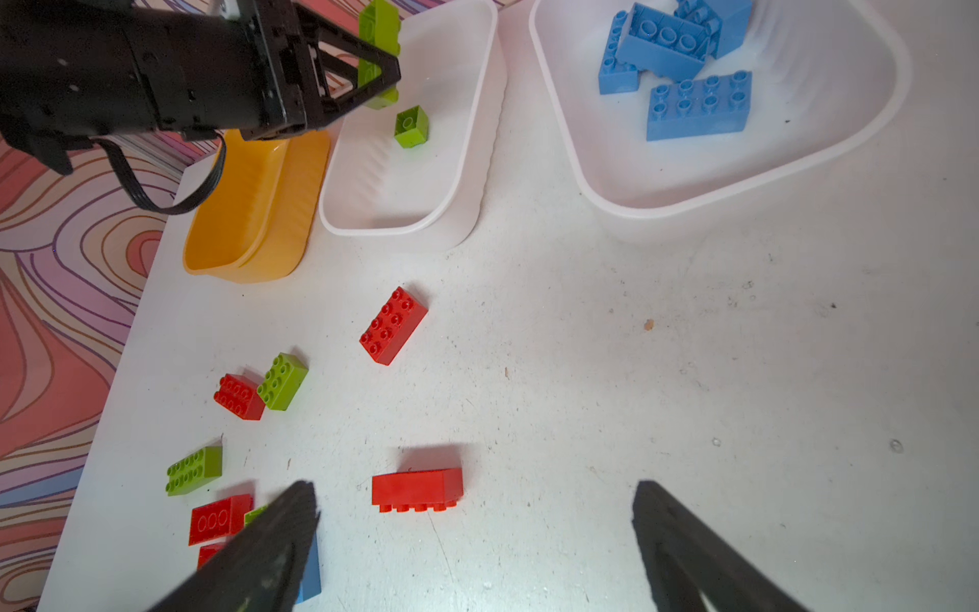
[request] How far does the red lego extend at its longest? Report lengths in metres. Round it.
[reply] 0.07 m
